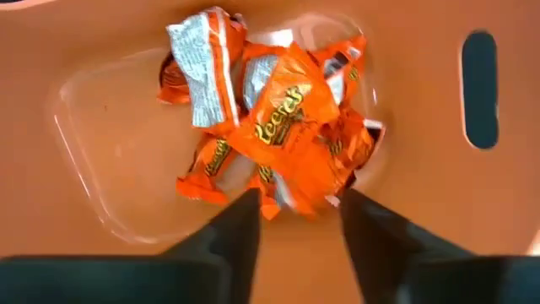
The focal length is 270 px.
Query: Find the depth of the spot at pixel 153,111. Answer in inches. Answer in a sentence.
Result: In camera coordinates, the spot at pixel 153,111 has a depth of 7.9 in.
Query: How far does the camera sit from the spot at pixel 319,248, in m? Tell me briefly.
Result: The spot at pixel 319,248 sits 0.183 m from the camera.
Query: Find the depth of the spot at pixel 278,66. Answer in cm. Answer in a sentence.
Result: The estimated depth of the spot at pixel 278,66 from the camera is 17.1 cm.
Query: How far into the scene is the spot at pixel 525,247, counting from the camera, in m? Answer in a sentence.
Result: The spot at pixel 525,247 has a depth from the camera of 0.124 m.
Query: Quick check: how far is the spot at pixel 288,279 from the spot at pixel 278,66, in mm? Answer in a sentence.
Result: The vector from the spot at pixel 288,279 to the spot at pixel 278,66 has a length of 131 mm.
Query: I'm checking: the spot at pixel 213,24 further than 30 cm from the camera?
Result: No
